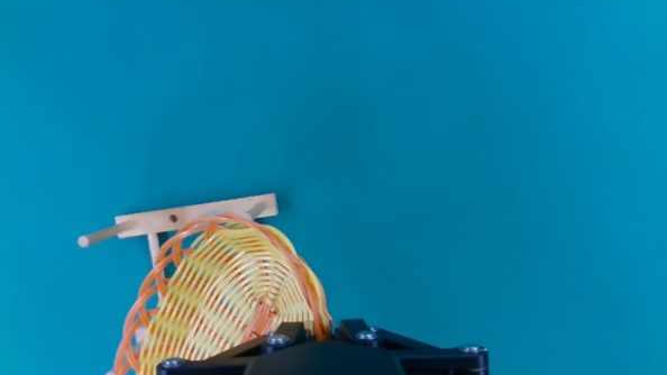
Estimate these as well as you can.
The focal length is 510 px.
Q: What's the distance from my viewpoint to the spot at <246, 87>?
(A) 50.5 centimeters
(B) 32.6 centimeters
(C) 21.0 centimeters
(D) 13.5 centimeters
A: A
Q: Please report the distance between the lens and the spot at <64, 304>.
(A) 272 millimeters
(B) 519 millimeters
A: B
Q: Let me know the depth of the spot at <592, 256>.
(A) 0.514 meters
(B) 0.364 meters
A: A
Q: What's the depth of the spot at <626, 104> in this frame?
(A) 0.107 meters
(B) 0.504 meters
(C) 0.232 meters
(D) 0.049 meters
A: B
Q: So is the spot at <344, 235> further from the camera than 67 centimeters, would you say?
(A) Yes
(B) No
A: B
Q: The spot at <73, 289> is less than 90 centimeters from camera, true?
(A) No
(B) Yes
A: B
